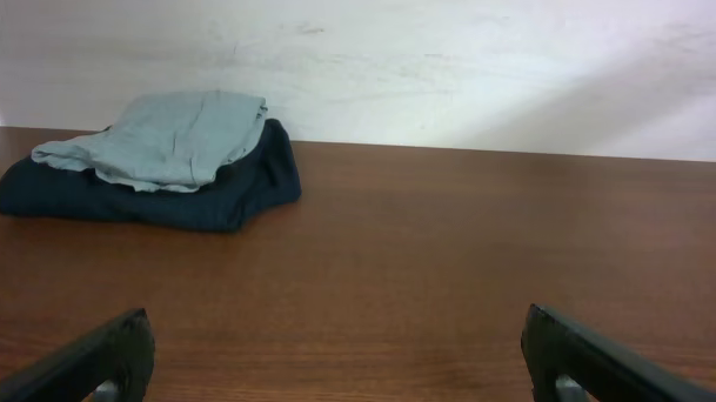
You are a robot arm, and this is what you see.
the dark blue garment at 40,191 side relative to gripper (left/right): left
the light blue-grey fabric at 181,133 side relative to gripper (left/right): left
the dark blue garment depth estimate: 40 cm
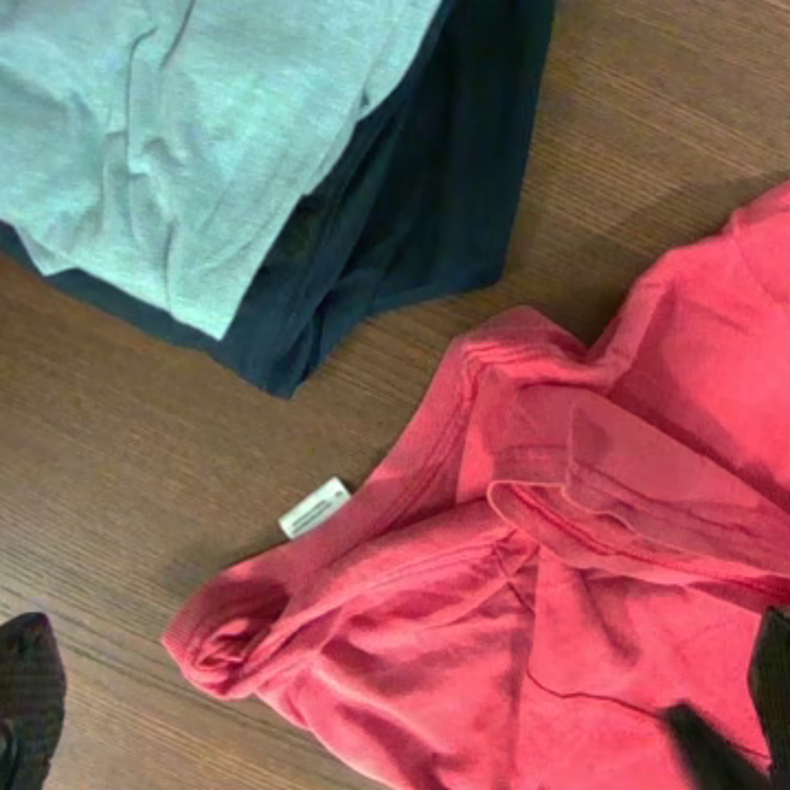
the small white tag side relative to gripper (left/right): left
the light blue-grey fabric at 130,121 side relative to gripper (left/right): left
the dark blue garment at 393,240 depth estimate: 29 cm
